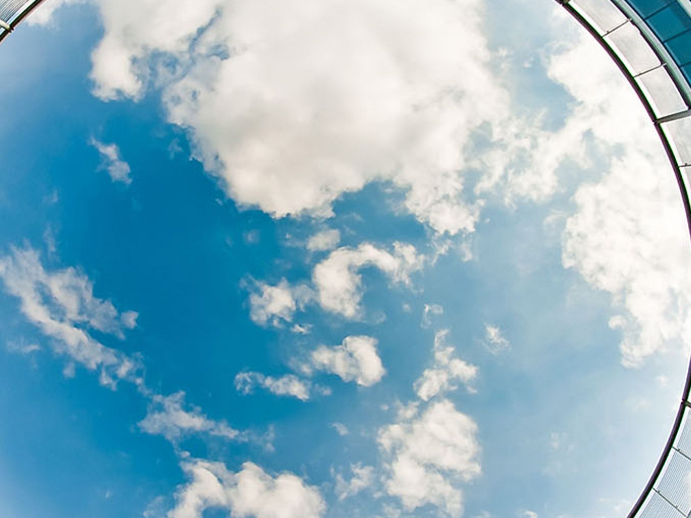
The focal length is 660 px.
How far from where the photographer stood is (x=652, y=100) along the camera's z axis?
2808cm

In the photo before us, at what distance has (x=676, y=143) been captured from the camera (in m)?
28.4

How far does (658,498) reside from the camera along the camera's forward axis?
30.4 meters

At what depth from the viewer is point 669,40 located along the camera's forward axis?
26078 millimetres

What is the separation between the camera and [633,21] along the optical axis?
2624 cm

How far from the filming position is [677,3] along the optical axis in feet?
82.0

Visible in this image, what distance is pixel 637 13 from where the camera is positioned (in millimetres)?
25976
